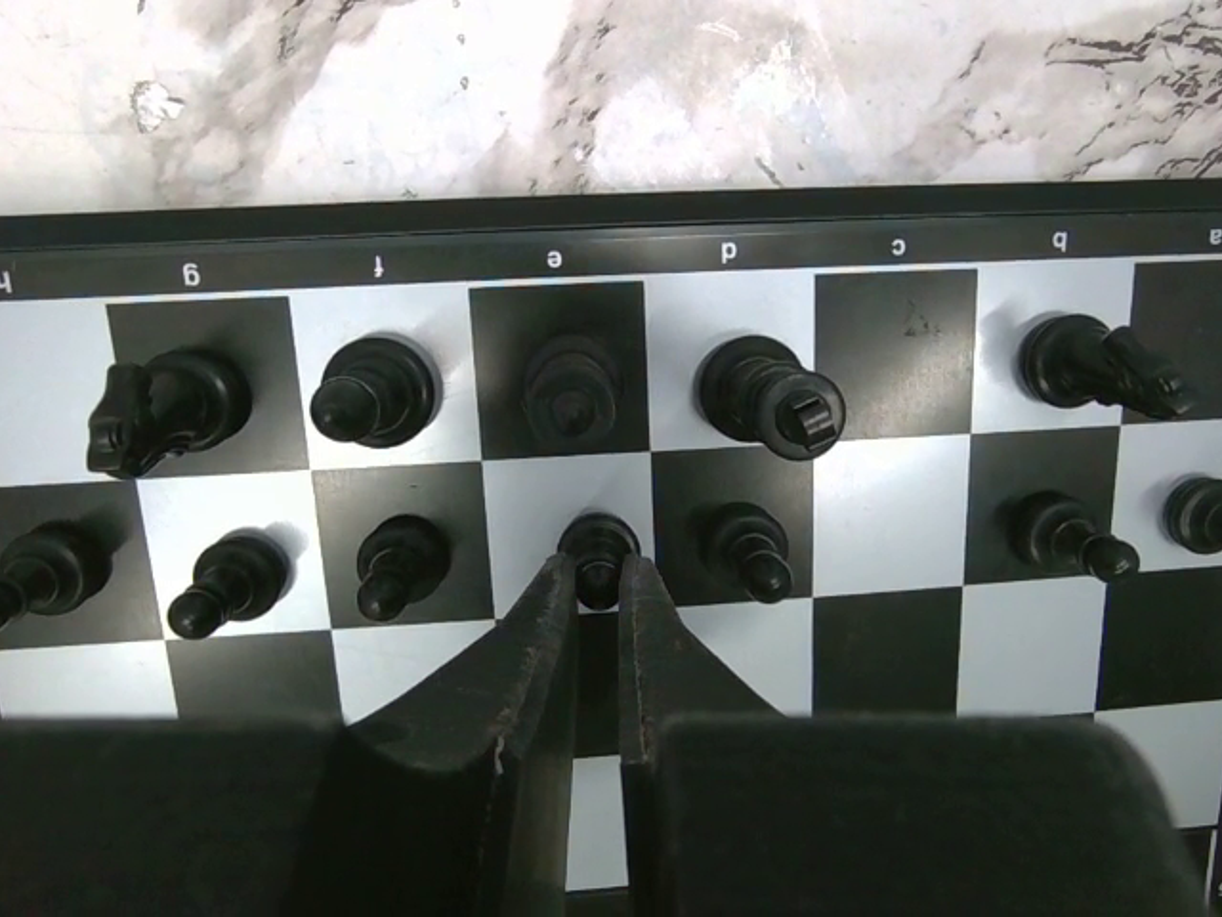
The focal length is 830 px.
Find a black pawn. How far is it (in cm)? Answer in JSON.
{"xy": [243, 568], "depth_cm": 15.0}
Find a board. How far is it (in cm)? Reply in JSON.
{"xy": [900, 281], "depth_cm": 15.4}
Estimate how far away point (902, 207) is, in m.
0.15
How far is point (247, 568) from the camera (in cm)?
15.0
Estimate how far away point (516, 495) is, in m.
0.16
